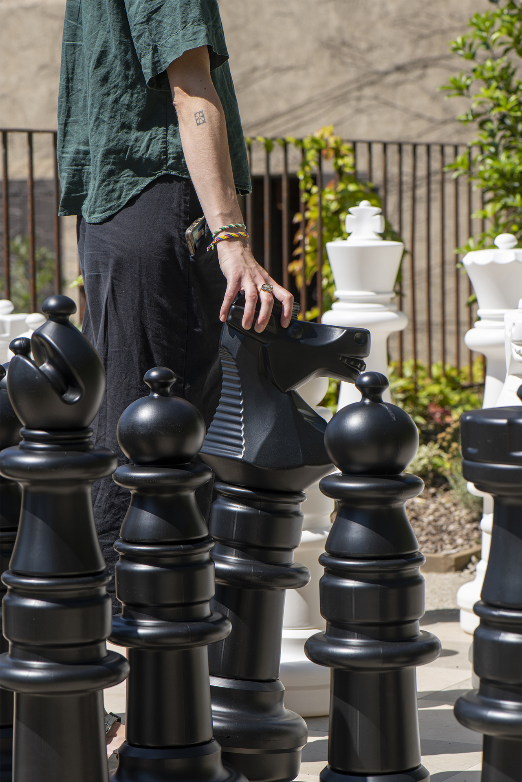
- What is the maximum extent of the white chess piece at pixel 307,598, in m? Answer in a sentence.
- It measures roughly 0.67 metres.
